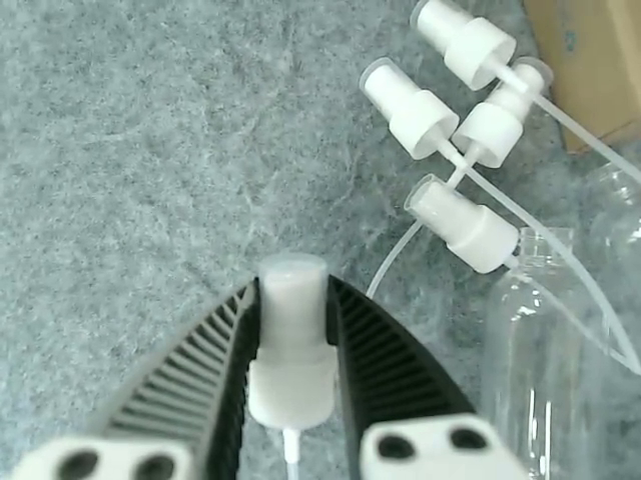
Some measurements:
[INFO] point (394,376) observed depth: 9 centimetres
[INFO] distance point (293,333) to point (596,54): 14 centimetres
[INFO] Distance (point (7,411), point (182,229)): 13 centimetres
